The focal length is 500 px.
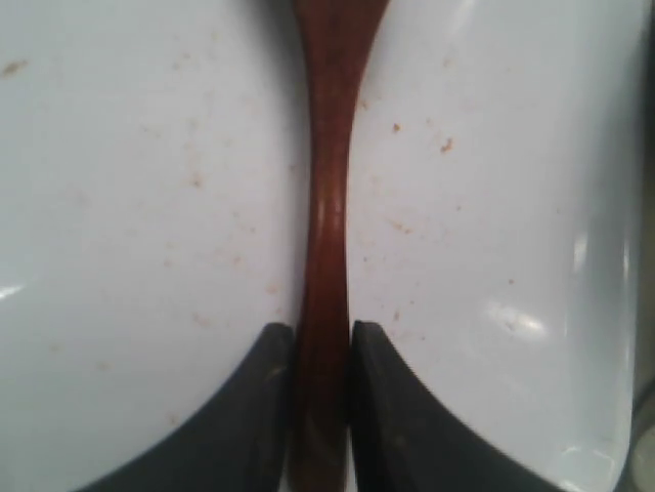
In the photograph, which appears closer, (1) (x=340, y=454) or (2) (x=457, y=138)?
(1) (x=340, y=454)

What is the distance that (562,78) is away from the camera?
5.60 inches

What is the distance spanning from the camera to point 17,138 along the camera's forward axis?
103mm

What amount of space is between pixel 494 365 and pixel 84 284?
0.376 feet

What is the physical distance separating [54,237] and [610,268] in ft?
0.510

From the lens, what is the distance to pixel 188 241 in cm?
11.7

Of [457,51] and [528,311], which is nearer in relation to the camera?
[457,51]

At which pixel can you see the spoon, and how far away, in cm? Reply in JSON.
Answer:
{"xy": [325, 185], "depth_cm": 10.6}

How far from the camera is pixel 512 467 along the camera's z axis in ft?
0.214

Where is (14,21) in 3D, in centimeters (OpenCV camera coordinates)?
(-6.1, -4.0, 9.9)

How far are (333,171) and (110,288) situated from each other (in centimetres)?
5.6

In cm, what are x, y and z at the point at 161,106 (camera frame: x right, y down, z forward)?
(-3.6, -2.6, 11.0)

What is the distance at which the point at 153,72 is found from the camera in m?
0.109

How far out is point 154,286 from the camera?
116 mm

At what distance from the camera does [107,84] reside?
0.348 feet

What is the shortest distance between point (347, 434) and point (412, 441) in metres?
0.047

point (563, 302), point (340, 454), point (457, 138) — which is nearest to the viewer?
point (340, 454)

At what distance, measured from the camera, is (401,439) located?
0.072m
